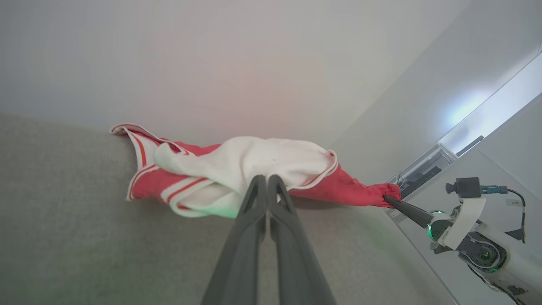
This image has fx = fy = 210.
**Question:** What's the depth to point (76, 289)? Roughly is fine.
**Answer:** The z-distance from the camera to point (76, 289) is 0.12m.

